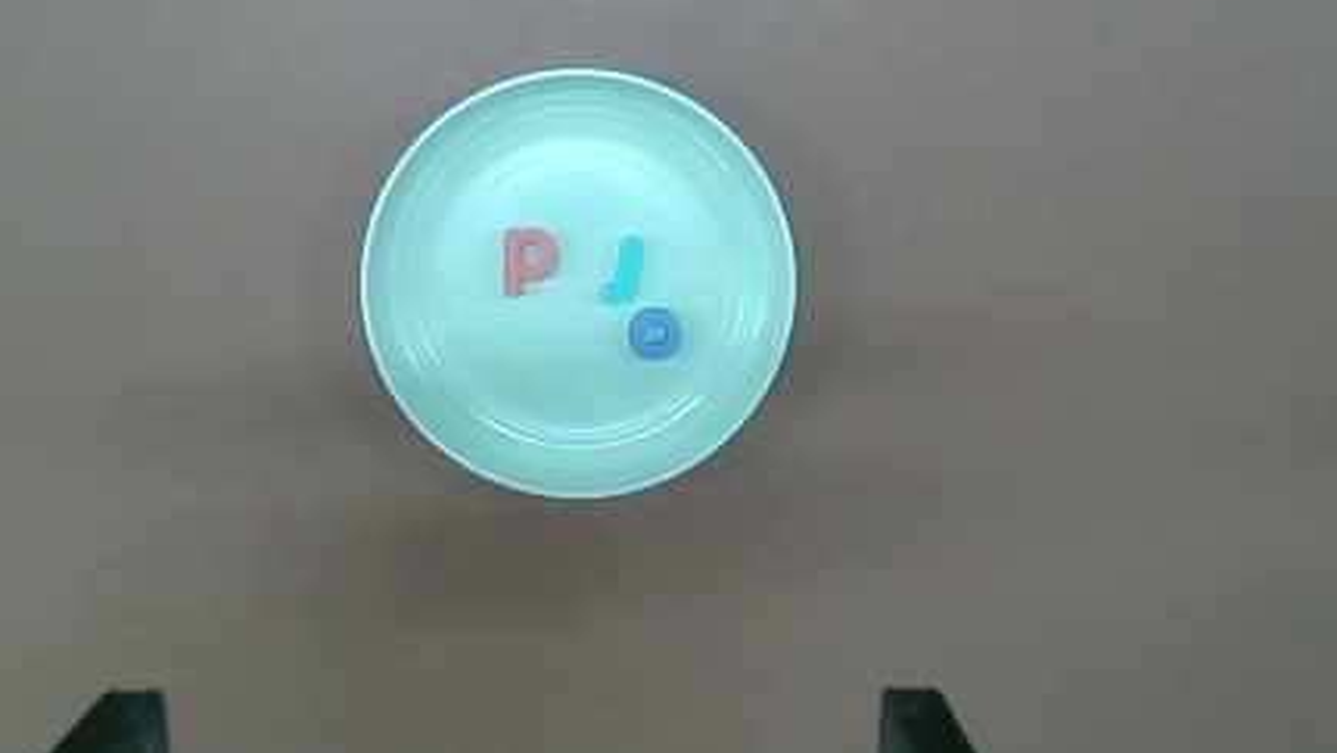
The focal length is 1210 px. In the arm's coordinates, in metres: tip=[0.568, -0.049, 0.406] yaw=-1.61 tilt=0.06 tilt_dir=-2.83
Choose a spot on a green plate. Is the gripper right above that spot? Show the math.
Green plate: at (576, 269)
Going straight down, the gripper lands at: (563, 266)
Error right in the picture: about 0.006 m
Error up in the picture: about -0.001 m
Picture right, in the arm's axes = (cos(yaw), sin(yaw)) = (cos(-1.61), sin(-1.61)) = (-0.039, -0.999)
Picture up, in the arm's axes = (-sin(yaw), cos(yaw)) = (0.999, -0.039)
Move = error right * picture right + error up * picture up = 0.006 * (-0.039, -0.999) + (-0.001) * (0.999, -0.039) = (-0.001, -0.006) m
Target = tip + move = (0.568, -0.049) + (-0.001, -0.006) = (0.567, -0.055) m
Distance to move = sqrt((-0.001)^2 + (-0.006)^2) = 0.006 m
Lined up (within 0.02 m)? 0.006 < 0.02, so yes
